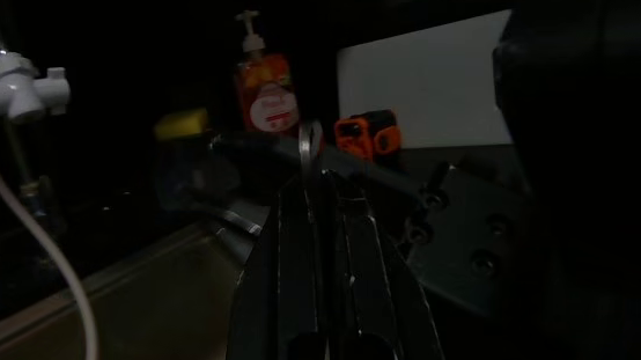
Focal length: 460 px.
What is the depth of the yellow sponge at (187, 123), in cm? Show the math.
Real size: about 8.1 cm
Opposite edges: (155, 130), (207, 120)
Size in pixels = sqrt((207 - 155)^2 + (130 - 120)^2) = 53 px
Depth = focal length * real size / size in pixels = 460 * 8.1 / 53 = 70.3 cm
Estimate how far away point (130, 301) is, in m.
0.58
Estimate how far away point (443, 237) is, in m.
0.11
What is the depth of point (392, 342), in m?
0.07
